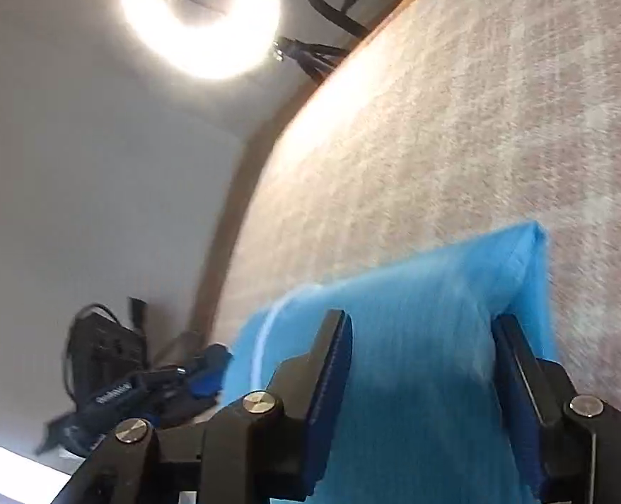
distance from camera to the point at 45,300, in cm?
Around 231.2 cm.

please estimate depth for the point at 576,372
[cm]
I'd estimate 14.1 cm.

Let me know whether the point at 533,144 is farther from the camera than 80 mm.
yes

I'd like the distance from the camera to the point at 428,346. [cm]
11.3 cm from the camera.

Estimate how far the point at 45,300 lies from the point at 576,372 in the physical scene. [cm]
It comes to 279.2 cm.

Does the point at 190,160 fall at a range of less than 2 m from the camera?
no

